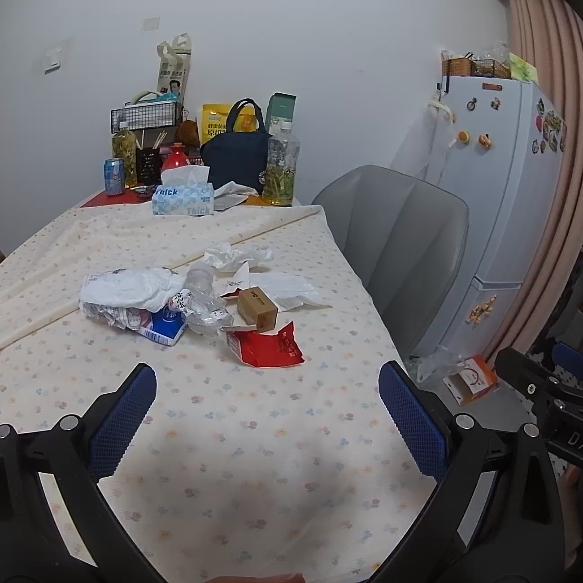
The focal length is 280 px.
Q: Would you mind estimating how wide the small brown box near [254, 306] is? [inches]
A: I'd say 1.4 in.
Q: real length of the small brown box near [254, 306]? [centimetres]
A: Estimated 5.7 cm.
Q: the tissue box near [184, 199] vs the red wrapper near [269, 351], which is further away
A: The farther one is the tissue box.
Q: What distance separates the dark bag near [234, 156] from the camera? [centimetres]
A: About 72.2 cm from the camera.
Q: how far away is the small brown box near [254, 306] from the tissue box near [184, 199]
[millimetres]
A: I get 366 mm.
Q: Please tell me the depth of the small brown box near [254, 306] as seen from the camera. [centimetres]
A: About 29.8 cm from the camera.
